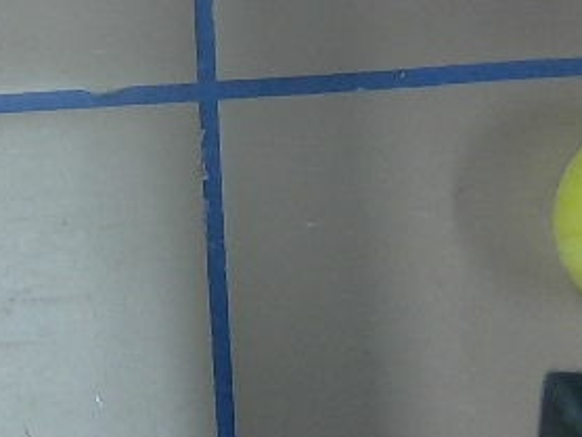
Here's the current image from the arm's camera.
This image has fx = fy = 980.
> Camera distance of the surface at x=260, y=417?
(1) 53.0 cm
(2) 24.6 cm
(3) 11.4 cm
1
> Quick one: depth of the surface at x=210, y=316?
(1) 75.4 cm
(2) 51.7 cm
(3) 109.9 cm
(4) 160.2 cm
2
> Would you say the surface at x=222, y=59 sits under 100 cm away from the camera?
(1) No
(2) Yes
2
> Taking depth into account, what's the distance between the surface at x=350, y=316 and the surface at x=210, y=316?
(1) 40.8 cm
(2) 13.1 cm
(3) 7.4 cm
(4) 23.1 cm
3
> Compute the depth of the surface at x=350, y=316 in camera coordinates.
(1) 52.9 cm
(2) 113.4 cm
1
